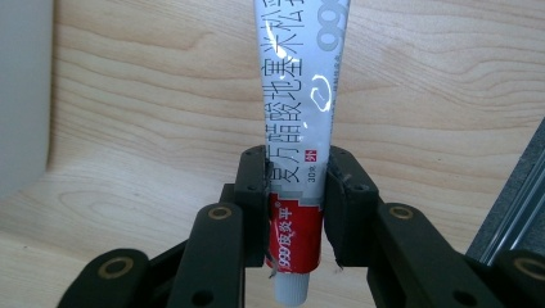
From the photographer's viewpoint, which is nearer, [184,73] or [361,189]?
[361,189]

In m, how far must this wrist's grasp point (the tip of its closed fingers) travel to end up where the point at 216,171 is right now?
0.078

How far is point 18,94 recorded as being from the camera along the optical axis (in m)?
0.143

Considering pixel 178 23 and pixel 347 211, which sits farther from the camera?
pixel 178 23

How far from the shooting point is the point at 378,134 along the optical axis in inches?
6.51

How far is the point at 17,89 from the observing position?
0.142m

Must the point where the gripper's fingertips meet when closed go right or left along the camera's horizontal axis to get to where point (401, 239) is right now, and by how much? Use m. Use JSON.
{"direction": "right", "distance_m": 0.020}

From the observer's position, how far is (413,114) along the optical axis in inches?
6.36

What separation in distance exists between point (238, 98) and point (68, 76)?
10.1cm

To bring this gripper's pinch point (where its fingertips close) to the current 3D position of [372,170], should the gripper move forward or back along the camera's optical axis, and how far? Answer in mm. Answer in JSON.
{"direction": "forward", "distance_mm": 59}

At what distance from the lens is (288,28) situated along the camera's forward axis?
0.070 metres

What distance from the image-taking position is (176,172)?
0.178m

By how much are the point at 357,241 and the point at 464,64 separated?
0.134 meters

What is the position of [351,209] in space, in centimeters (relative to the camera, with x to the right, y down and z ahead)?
(2.1, 1.5, 7.4)

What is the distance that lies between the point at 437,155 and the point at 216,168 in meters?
0.135

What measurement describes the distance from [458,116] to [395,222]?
0.126 metres

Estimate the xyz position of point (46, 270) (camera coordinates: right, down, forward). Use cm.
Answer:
(-16.5, 8.6, 20.4)

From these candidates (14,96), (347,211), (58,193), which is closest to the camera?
(347,211)

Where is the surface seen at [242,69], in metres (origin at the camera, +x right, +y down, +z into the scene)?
(-0.017, -0.048, 0.159)

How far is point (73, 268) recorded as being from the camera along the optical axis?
203 millimetres

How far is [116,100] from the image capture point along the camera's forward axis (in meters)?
0.167

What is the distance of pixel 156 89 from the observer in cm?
16.4

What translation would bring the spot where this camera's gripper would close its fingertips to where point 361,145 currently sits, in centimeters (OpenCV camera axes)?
(4.5, -1.1, 5.5)

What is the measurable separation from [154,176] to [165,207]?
22mm

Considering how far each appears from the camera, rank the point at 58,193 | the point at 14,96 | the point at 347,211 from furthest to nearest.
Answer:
the point at 58,193 → the point at 14,96 → the point at 347,211

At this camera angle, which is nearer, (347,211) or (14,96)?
(347,211)

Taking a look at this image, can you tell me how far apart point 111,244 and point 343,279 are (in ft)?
0.542
